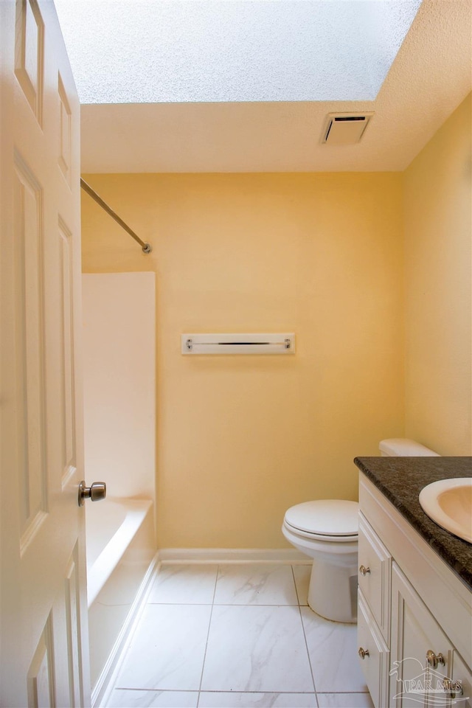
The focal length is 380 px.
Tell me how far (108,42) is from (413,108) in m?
1.30

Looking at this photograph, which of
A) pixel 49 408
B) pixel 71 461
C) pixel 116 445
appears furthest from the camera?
pixel 116 445

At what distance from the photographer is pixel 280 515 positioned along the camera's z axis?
222 centimetres

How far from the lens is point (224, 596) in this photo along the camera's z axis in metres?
1.92

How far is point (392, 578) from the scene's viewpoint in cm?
106

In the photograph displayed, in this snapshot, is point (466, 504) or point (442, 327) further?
point (442, 327)

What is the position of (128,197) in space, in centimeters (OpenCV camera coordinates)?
(-63, -92, 222)

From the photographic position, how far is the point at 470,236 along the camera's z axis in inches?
61.6

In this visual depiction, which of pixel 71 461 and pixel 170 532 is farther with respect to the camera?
pixel 170 532

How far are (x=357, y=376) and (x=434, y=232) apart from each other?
2.78 ft

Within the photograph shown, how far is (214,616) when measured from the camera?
1.77 metres

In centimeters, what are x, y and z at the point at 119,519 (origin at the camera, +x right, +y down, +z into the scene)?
(-62, 89, 204)

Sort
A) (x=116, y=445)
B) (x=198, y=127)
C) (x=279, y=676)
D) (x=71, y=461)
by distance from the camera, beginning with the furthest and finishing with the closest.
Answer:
1. (x=116, y=445)
2. (x=198, y=127)
3. (x=279, y=676)
4. (x=71, y=461)

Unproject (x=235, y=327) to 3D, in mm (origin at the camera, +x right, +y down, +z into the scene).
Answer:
(-2, -152, 2199)

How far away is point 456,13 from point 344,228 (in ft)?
3.53

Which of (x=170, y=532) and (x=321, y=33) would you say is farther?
(x=170, y=532)

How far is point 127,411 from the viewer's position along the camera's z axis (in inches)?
86.0

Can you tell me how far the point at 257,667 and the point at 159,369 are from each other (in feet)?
4.76

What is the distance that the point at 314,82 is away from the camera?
155cm

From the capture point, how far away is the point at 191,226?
7.26 ft

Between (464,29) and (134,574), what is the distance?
97.5 inches

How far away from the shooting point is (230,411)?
2213mm

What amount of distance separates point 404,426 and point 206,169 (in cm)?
187
